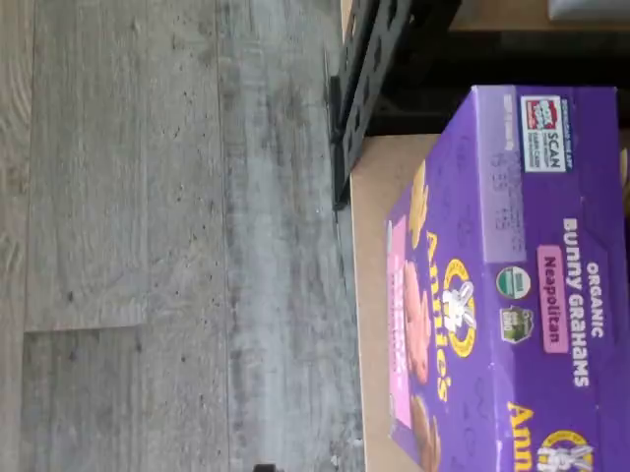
The spot at (x=374, y=399) is how far from the camera? (Unit: m) Answer in JSON. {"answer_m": 0.368}
Please report the distance between the lens and the spot at (x=123, y=398). (Unit: m) Answer in JSON. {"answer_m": 0.422}
Which lies at the greater depth: the spot at (x=68, y=369) or the spot at (x=323, y=66)? Answer in JSON. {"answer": "spot at (x=323, y=66)"}
The spot at (x=14, y=293) — depth? (Unit: m) Answer in JSON. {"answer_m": 0.431}
Find the distance between the spot at (x=478, y=173) and the camera. (Unit: m) Answer in JSON. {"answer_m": 0.187}
If I'm looking through this camera, how far away is the spot at (x=566, y=105)? (Unit: m) Answer in JSON. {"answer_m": 0.189}
